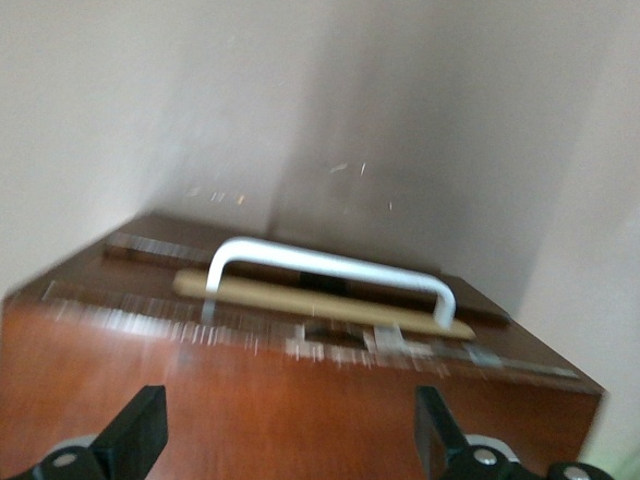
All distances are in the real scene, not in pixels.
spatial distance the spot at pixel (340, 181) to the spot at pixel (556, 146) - 230 mm.
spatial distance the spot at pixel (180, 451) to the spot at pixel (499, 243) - 368 mm.
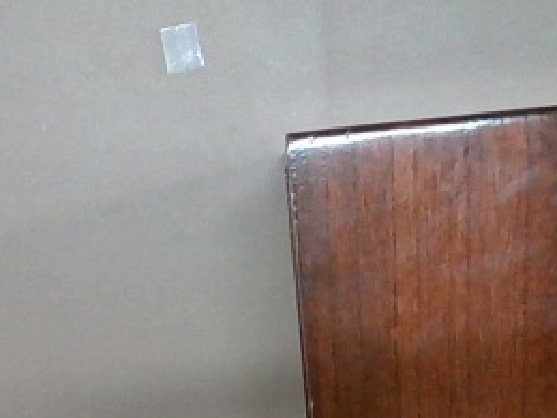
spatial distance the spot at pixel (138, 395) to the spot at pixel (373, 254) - 270 mm.
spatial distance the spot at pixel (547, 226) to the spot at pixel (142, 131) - 290 mm.
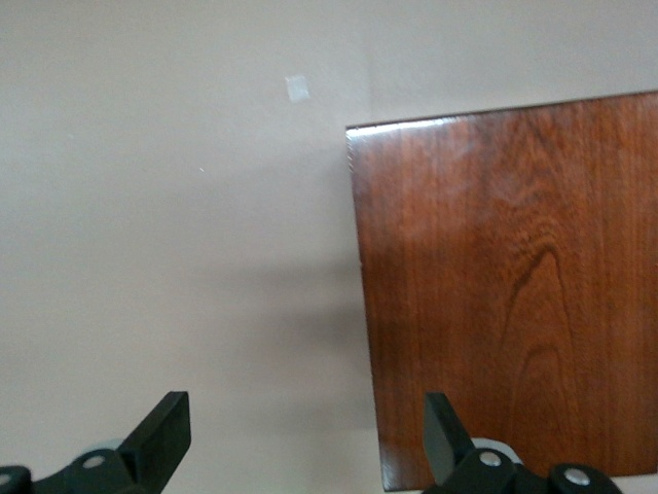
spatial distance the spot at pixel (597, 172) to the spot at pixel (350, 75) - 311 mm.
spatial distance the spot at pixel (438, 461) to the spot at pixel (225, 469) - 610 mm.
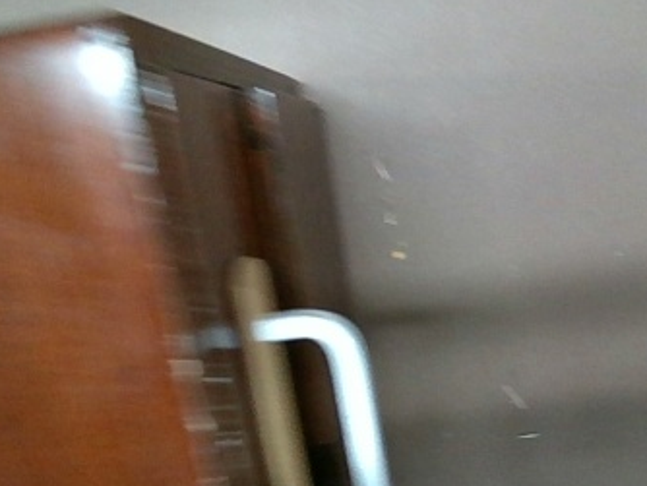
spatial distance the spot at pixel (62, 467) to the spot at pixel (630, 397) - 296 mm.
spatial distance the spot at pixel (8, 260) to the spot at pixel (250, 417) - 79 mm.
